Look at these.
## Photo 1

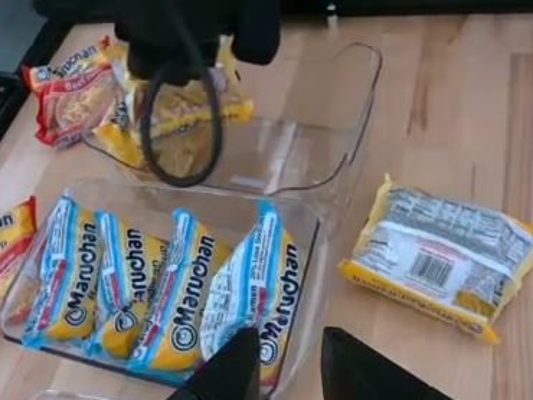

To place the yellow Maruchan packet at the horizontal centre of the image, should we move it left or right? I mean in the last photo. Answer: left
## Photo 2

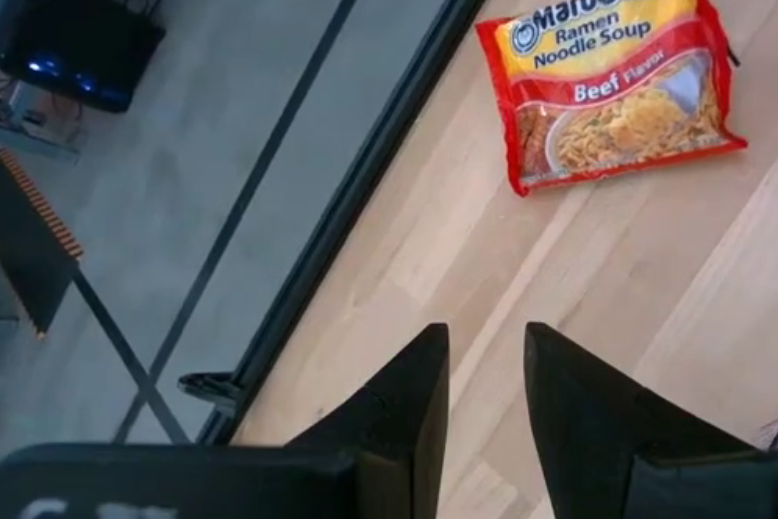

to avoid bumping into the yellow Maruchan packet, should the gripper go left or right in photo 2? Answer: left
